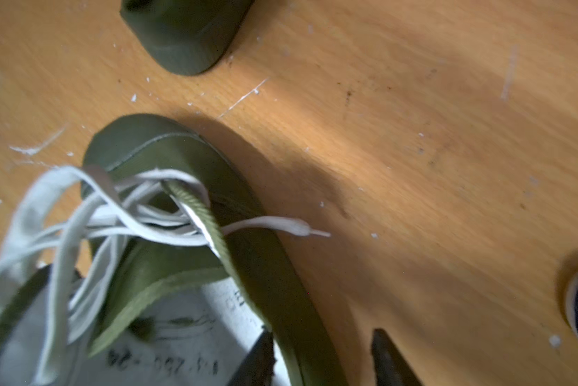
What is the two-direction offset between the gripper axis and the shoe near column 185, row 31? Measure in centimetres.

Left: 10.3 centimetres, then up: 12.1 centimetres

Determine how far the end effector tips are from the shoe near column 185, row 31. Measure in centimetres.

About 22.5 centimetres

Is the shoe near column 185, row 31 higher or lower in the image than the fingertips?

Higher

